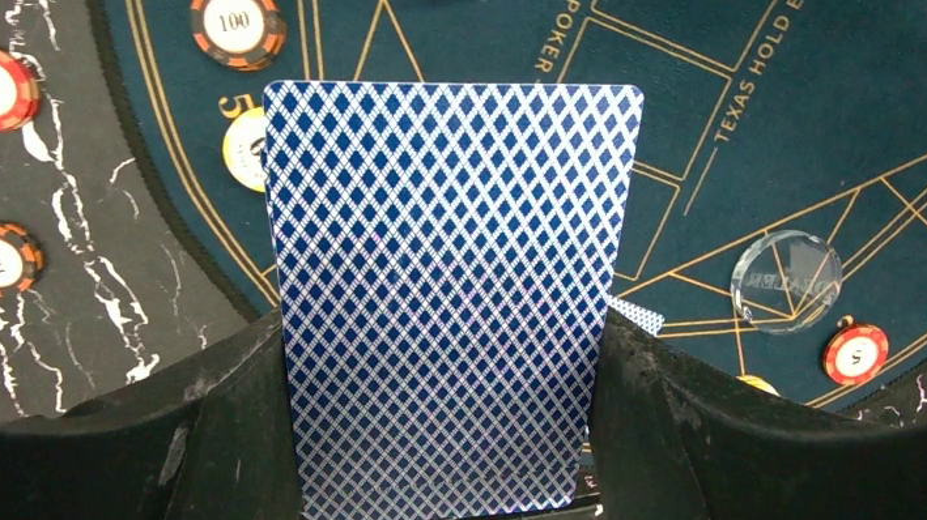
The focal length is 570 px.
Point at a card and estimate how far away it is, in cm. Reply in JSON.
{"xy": [447, 194], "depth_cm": 9.7}
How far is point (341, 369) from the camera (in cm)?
10.8
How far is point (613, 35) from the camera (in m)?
0.29
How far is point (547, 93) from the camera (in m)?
0.09
